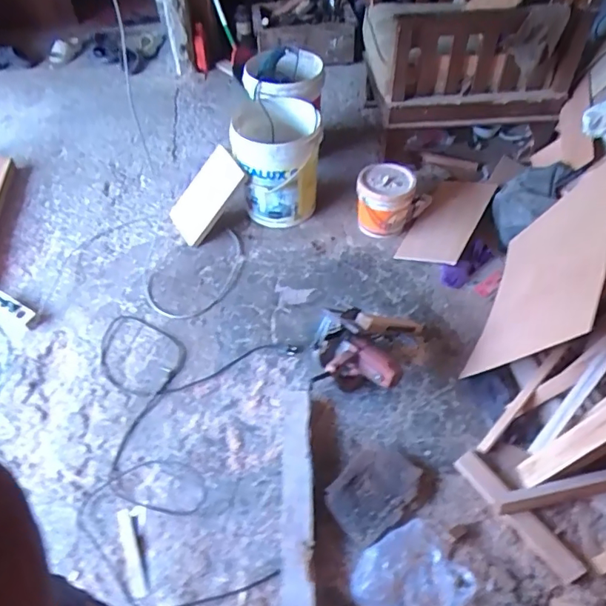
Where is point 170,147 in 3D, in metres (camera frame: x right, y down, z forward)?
(-0.567, -0.668, 2.199)

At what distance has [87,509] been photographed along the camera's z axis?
1.264 meters

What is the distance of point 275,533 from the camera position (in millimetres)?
1188

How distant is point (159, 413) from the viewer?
4.632ft

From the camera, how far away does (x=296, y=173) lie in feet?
5.393

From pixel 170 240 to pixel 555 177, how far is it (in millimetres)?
1359

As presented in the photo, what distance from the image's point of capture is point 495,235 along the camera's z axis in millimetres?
1755

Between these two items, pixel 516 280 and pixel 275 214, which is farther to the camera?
pixel 275 214

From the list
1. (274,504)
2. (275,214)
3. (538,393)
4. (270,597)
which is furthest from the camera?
(275,214)

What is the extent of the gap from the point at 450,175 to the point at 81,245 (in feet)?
4.654

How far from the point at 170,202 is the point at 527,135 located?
1452 mm

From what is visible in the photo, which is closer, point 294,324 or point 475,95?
point 294,324

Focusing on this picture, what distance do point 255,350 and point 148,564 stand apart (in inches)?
24.53

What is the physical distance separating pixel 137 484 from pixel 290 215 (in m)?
1.004

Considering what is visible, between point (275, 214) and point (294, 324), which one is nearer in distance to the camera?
point (294, 324)

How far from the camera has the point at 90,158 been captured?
84.37 inches

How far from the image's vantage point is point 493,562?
1.155 meters

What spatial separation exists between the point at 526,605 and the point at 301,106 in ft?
4.967

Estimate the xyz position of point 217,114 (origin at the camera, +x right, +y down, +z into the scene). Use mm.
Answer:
(-383, -844, 2297)

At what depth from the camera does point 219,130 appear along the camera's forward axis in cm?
223.7

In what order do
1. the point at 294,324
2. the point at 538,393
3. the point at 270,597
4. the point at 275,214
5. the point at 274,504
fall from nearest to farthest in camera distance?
1. the point at 270,597
2. the point at 274,504
3. the point at 538,393
4. the point at 294,324
5. the point at 275,214

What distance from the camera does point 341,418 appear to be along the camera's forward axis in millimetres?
1403

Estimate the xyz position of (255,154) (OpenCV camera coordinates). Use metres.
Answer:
(-0.152, -0.473, 1.635)
